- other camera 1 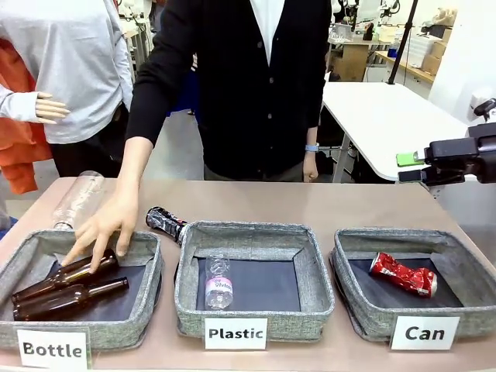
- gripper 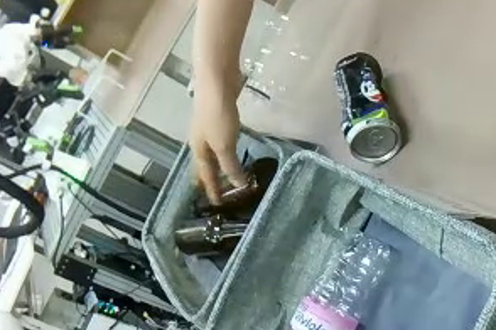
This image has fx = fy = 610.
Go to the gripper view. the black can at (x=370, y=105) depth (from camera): 63.7 cm
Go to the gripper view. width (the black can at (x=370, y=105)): 5.1 cm
